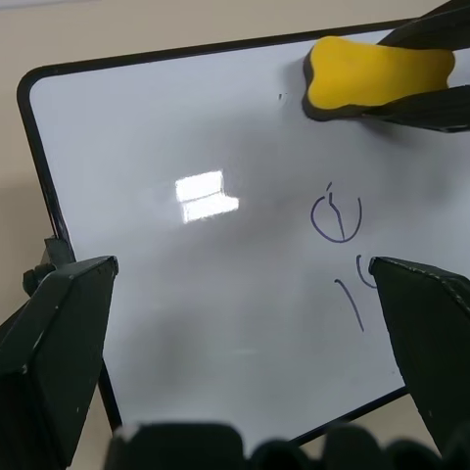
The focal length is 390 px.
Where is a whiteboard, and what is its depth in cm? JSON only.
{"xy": [191, 170], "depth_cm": 17.8}
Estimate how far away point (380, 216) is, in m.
0.209
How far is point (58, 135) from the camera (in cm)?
16.0
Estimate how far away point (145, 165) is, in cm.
17.1
